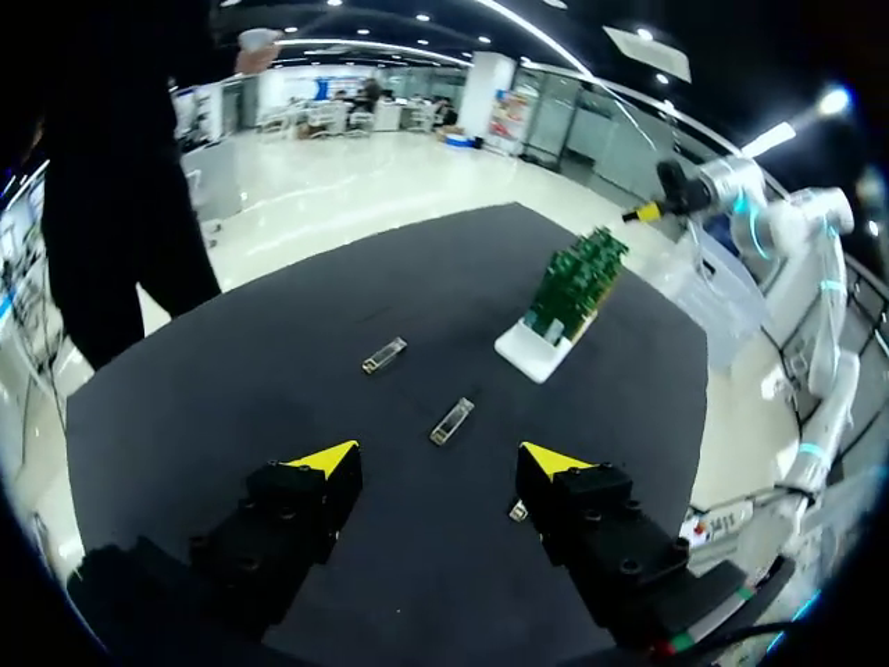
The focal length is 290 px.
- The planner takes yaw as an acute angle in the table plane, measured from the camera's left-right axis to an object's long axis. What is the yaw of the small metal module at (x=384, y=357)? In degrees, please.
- approximately 51°
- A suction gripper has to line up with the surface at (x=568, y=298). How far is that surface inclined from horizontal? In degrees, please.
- approximately 90°
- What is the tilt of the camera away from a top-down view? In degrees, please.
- approximately 45°
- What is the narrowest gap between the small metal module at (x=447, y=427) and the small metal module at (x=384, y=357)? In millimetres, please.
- approximately 89 millimeters
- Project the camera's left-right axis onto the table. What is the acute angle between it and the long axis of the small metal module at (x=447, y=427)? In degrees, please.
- approximately 53°
